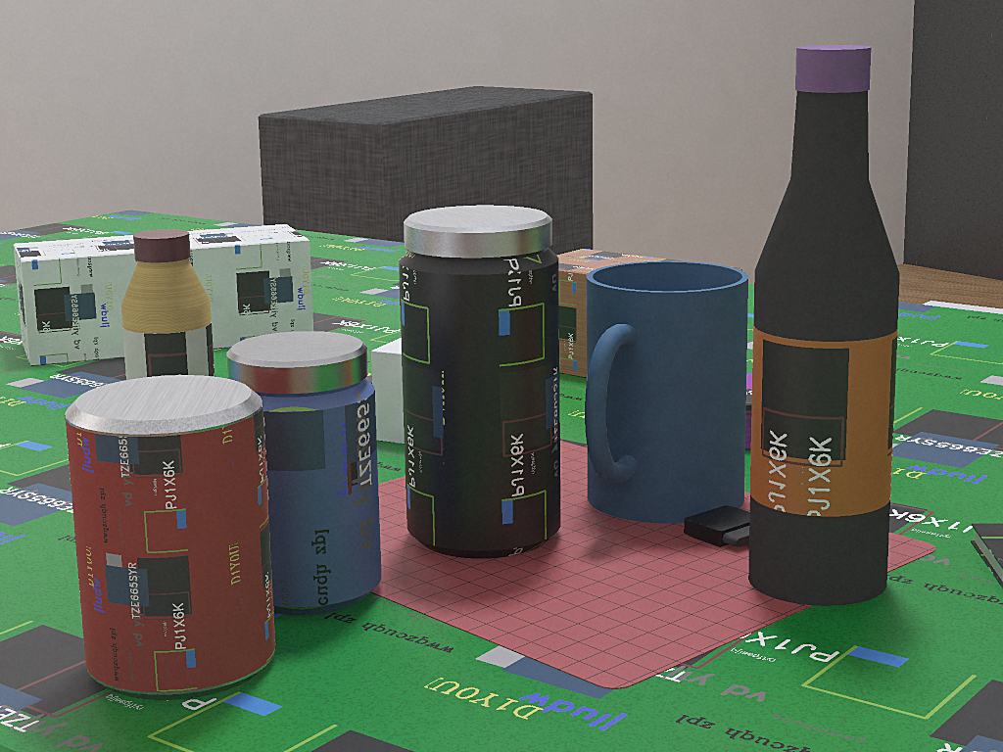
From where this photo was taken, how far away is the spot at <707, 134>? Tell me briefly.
Roughly 409 centimeters.

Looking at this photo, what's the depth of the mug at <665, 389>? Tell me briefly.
82 centimeters or so.

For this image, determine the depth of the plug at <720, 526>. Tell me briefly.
That's 81 centimeters.

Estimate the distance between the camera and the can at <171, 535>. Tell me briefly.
63 centimeters.

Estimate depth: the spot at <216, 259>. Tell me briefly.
That's 119 centimeters.

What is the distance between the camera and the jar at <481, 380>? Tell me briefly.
The depth is 77 centimeters.

